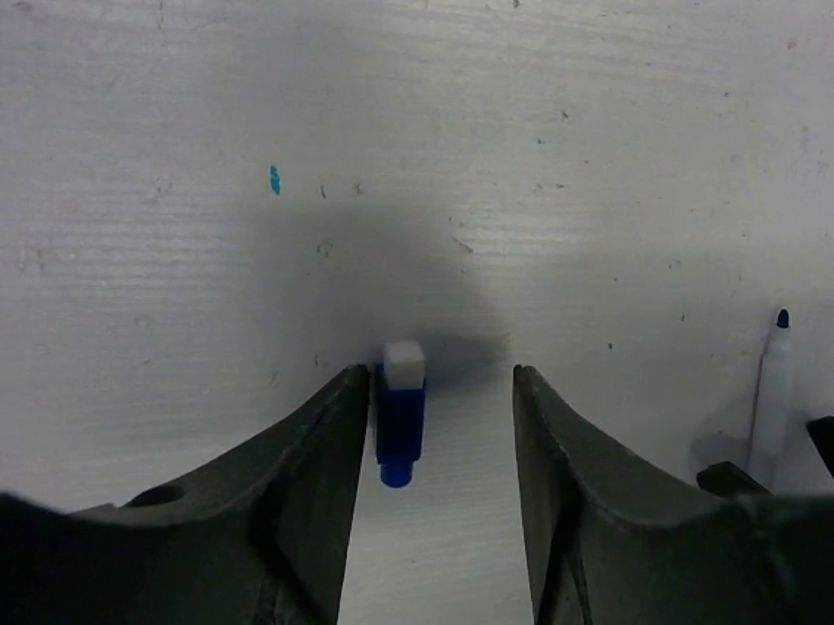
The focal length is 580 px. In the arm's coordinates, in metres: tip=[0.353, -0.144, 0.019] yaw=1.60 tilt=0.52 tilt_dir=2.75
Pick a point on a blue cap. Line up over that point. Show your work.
Blue cap: at (397, 474)
Spot straight below the gripper: (442, 356)
Error right in the image ≈ -0.015 m
Error up in the image ≈ -0.033 m
Image right, in the arm's axes = (cos(yaw), sin(yaw)) = (cos(1.60), sin(1.60)) = (-0.029, 1.000)
Image up, in the arm's axes = (-sin(yaw), cos(yaw)) = (-1.000, -0.029)
Move = error right * image right + error up * image up = -0.015 * (-0.029, 1.000) + (-0.033) * (-1.000, -0.029) = (0.033, -0.014) m
Target = tip + move = (0.353, -0.144) + (0.033, -0.014) = (0.386, -0.158) m
Length of the move = sqrt(0.033^2 + (-0.014)^2) = 0.036 m
Lined up to begin with (within 0.02 m)? 0.036 >= 0.02, so no
